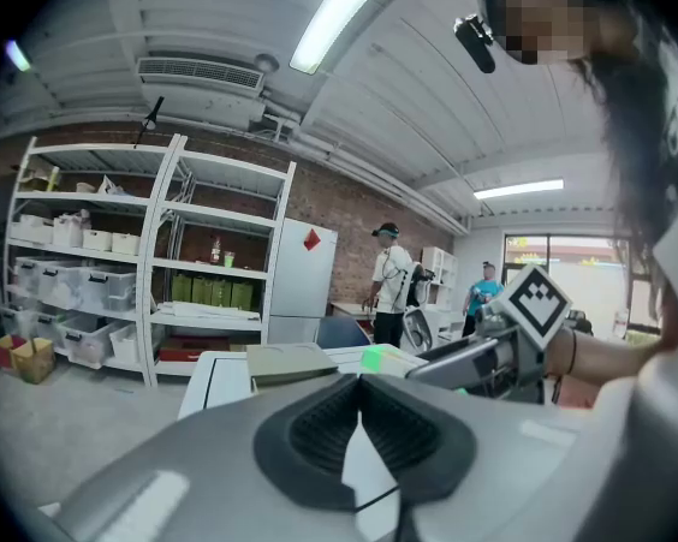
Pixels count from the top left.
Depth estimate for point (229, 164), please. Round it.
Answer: About 49 inches
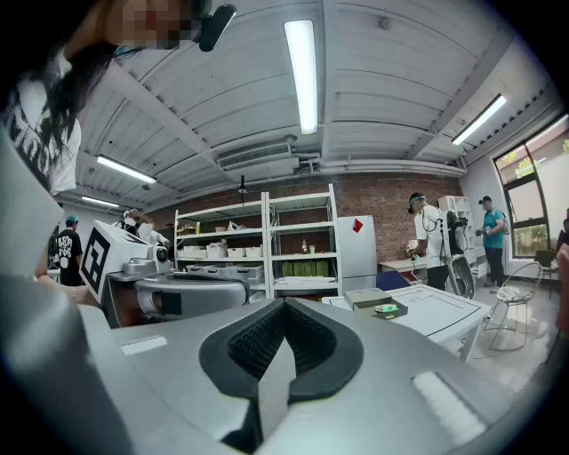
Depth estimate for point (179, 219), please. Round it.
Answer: About 97 inches
